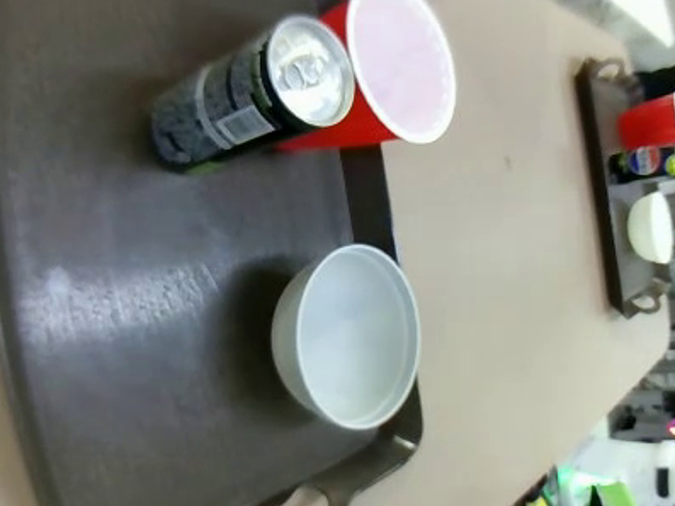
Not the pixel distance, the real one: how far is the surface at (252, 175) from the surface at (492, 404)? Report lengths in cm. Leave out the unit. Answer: 34.6
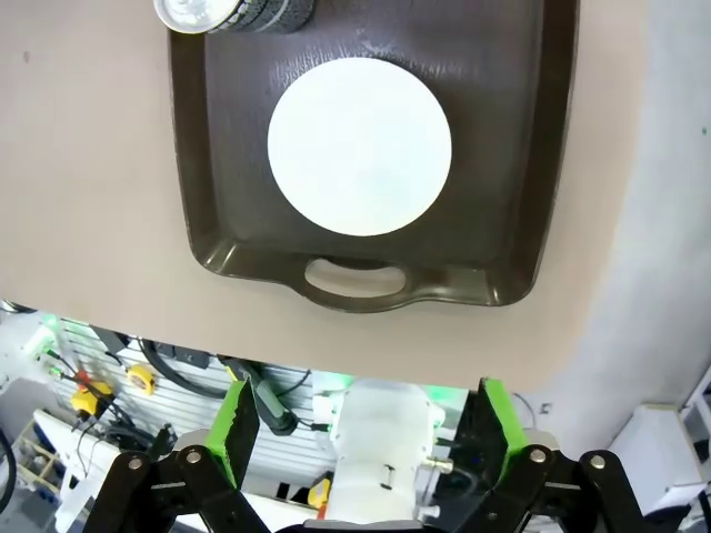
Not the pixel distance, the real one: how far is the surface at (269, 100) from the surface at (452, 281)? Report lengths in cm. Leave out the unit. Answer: 20.4
